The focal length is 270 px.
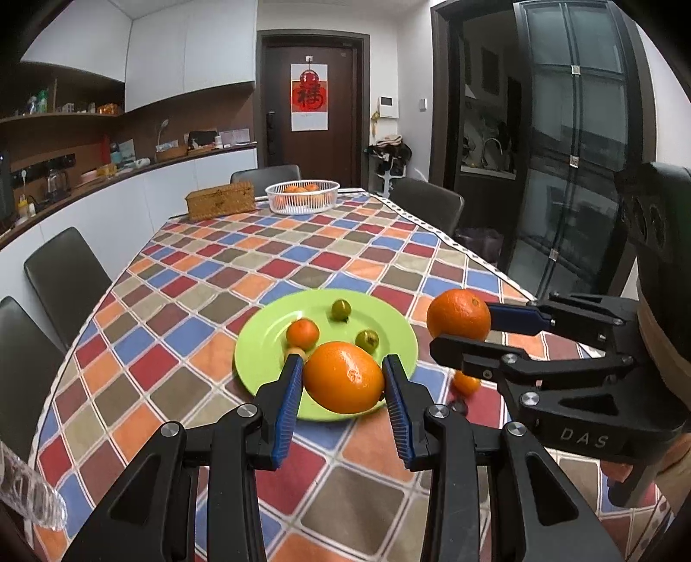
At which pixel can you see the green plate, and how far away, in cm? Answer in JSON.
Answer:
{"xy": [259, 341], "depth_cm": 32.3}

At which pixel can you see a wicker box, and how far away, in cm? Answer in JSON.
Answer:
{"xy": [220, 199], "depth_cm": 83.8}

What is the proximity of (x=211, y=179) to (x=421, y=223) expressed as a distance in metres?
1.626

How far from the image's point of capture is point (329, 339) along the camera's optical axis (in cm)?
34.3

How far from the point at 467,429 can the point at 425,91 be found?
7.475ft

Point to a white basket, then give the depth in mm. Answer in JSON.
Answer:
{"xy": [302, 196], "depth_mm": 825}

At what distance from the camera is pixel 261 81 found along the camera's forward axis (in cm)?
161.6

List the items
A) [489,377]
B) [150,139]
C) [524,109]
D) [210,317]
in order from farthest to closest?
[150,139]
[524,109]
[210,317]
[489,377]

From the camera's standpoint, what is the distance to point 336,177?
2.396 m

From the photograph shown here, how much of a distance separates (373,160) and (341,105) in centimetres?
63.4

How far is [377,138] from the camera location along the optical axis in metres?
2.114

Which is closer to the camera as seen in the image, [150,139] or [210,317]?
[210,317]

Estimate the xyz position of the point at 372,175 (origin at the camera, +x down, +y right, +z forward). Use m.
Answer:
(-1.087, 0.269, 2.268)

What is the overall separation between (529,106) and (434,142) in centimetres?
85.3

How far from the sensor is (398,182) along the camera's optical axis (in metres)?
0.934

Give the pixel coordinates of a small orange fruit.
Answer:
[466, 383]

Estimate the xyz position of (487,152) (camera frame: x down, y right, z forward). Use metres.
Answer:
(-1.596, 1.635, 2.364)

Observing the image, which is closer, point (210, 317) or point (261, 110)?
point (210, 317)

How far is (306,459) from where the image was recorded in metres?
0.210

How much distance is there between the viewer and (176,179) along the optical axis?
5.069 ft

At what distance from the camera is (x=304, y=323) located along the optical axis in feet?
1.049
